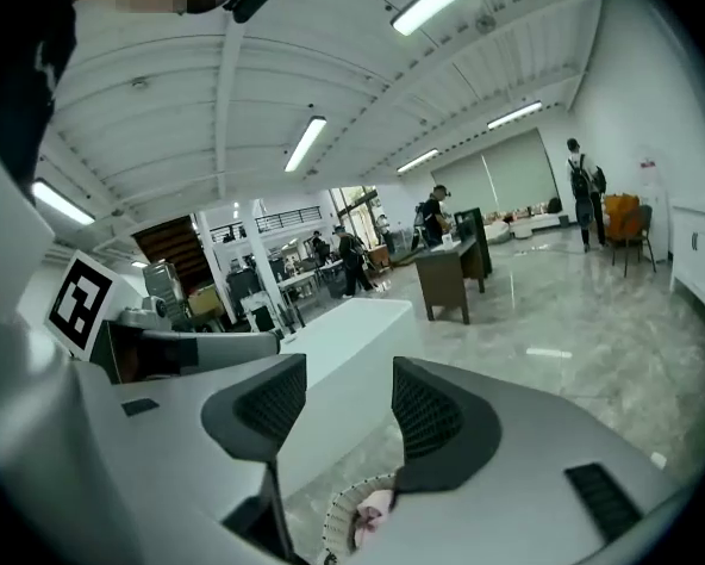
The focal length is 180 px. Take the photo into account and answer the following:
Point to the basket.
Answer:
(330, 526)

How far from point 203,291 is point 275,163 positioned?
9.386ft

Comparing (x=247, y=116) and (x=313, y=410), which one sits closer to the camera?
(x=313, y=410)

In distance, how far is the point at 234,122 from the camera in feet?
4.691

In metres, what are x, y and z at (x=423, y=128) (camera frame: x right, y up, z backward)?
(1.497, 3.143, -2.836)

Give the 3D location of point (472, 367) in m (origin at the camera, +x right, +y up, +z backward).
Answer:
(0.900, -0.654, -1.171)

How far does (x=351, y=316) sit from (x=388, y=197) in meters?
4.944

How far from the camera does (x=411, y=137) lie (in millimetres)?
3159

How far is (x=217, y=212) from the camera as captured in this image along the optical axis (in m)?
3.731

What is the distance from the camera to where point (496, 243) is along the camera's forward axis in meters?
3.955

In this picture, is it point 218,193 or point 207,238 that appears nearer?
point 218,193

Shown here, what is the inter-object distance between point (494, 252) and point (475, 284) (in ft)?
6.003

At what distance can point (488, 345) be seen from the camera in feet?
4.251

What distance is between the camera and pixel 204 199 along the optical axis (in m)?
2.661

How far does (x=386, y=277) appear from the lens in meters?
4.635

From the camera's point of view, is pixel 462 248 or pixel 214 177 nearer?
pixel 462 248

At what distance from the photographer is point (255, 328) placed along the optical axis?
288.1 centimetres

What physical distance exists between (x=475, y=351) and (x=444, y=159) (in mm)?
5417
